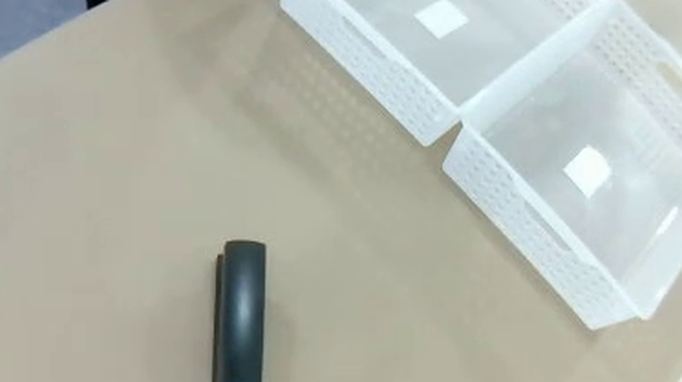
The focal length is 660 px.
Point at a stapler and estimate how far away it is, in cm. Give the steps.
Location: (240, 331)
Edge pixels: (215, 328), (264, 329)
Apparent size = √((264 - 215)² + (329 - 328)²) = 49 px
True size ≈ 3.3 cm
Distance = focal length · true size / apparent size = 660 · 3.3 / 49 = 44.4 cm
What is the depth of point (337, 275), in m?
0.503
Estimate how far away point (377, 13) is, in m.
0.614
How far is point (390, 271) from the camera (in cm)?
51.1
